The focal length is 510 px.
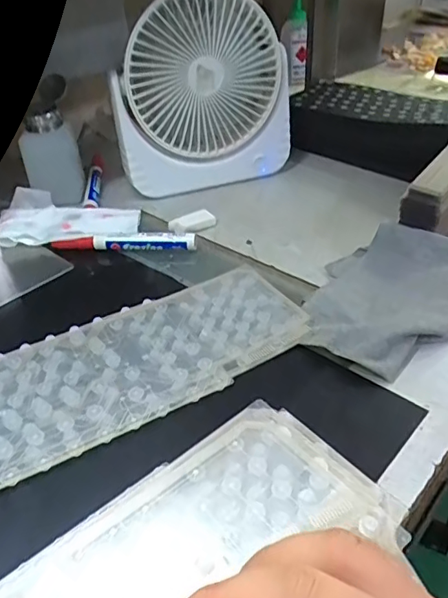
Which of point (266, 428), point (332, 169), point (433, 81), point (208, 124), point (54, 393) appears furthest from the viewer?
point (433, 81)

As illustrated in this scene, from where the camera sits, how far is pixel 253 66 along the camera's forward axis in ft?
1.785

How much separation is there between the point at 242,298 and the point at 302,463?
0.529 feet

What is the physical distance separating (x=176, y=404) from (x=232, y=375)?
0.046 meters

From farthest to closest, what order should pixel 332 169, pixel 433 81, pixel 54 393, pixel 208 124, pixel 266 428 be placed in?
pixel 433 81 → pixel 332 169 → pixel 208 124 → pixel 54 393 → pixel 266 428

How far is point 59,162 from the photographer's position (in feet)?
1.858

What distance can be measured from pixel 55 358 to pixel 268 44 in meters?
0.398

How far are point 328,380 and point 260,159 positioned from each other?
0.327m

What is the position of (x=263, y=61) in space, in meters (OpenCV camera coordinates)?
(0.042, -0.253, 0.542)

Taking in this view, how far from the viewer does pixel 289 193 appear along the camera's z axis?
58.5cm

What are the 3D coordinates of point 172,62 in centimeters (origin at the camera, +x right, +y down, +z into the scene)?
(-5.3, -24.2, 51.9)

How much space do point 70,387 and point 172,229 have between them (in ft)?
0.733

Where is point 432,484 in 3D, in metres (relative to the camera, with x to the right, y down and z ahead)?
(0.117, 0.104, 0.293)

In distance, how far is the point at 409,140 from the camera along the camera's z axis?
559 millimetres

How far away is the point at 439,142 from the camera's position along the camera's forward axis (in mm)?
518

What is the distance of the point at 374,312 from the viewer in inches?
15.35

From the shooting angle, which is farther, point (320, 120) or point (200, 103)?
point (320, 120)

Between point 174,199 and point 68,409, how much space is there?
30.4 centimetres

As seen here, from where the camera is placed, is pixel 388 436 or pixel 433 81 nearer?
pixel 388 436

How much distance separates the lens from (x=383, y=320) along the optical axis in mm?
380

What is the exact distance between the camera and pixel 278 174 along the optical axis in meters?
0.615

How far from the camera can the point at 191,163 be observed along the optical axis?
57.4 centimetres
